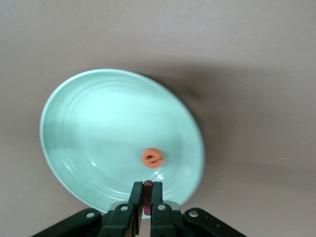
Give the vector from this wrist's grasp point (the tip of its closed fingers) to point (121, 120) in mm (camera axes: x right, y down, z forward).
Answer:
(-35, -63, 63)

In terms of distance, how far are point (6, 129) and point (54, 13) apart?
0.590ft

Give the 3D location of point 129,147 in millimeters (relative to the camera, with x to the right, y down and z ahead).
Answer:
(-37, 33, 240)

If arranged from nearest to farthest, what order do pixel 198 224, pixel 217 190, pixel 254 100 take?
pixel 198 224 → pixel 254 100 → pixel 217 190

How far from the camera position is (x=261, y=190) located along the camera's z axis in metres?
0.236

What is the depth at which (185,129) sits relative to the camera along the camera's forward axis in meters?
0.207

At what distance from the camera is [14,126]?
10.52 inches

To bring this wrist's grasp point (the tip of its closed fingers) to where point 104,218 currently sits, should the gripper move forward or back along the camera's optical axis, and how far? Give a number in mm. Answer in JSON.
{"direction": "back", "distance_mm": 50}

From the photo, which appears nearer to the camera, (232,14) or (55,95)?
(232,14)

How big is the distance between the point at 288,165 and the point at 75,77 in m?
0.255

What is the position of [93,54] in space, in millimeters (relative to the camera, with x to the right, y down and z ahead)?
(-74, -73, 212)

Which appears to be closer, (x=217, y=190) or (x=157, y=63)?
(x=157, y=63)

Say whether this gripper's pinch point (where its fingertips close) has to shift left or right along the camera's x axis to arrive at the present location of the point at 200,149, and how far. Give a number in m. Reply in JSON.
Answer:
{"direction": "right", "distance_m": 0.054}

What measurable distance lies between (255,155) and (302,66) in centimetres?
10.4

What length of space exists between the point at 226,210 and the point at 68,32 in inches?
11.49

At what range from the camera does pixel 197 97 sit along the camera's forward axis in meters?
0.209

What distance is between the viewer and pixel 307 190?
8.89 inches

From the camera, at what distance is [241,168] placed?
23.0 cm

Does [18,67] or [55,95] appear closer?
[55,95]

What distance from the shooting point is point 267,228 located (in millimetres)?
255

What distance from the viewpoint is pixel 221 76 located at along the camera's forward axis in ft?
0.645

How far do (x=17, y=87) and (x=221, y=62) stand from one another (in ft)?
0.820

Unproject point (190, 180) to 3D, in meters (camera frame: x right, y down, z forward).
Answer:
(0.036, 0.069, 0.223)

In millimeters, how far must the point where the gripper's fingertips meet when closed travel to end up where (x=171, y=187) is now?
83

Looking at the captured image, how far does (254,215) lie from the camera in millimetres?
251

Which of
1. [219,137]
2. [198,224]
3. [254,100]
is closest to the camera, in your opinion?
[198,224]

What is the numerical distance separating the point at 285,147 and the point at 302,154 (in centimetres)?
2.1
